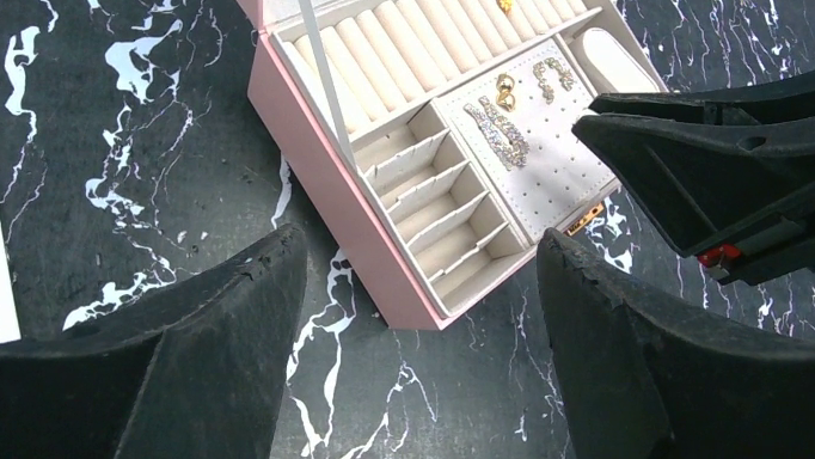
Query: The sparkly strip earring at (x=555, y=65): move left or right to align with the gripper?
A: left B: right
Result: A
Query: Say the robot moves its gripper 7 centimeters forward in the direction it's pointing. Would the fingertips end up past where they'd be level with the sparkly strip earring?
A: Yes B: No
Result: B
